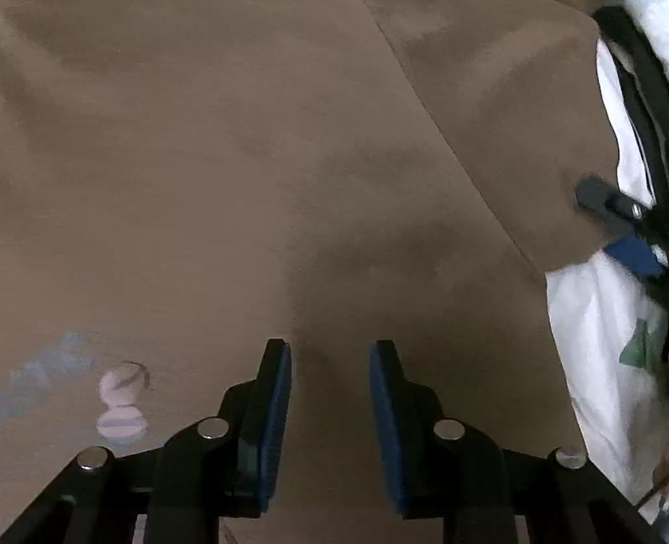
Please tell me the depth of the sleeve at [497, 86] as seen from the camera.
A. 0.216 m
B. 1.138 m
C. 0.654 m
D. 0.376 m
A
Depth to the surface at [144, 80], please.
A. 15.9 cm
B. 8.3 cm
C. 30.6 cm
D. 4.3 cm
A
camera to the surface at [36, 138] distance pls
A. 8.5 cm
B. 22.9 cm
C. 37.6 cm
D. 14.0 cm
D
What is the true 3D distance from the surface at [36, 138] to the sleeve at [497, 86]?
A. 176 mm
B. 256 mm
B
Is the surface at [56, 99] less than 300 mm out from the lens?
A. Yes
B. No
A
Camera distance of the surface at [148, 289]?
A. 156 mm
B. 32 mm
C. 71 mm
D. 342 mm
A
